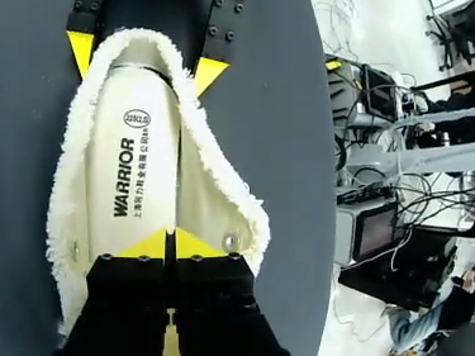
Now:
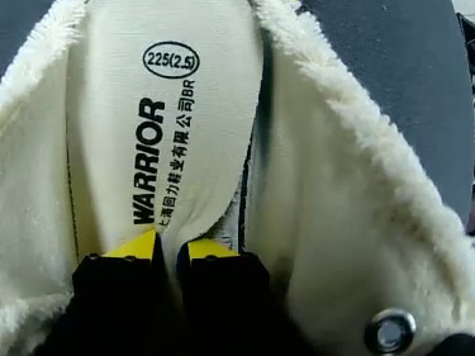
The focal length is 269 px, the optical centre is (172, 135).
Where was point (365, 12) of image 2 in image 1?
[247, 91]
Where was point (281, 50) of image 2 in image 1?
[187, 125]
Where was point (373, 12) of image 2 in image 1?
[253, 91]
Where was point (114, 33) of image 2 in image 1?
[104, 108]
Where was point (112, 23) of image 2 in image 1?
[103, 101]
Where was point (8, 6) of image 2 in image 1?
[6, 56]
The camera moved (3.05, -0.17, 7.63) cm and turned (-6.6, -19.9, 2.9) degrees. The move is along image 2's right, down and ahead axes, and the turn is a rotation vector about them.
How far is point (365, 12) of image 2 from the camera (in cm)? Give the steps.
Same point in image 1: (247, 91)
Lens distortion: too large to triangulate
Estimated depth ≈ 9.9 cm
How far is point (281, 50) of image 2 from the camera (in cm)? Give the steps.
Same point in image 1: (187, 125)
Lens distortion: too large to triangulate
Estimated depth ≈ 6.5 cm
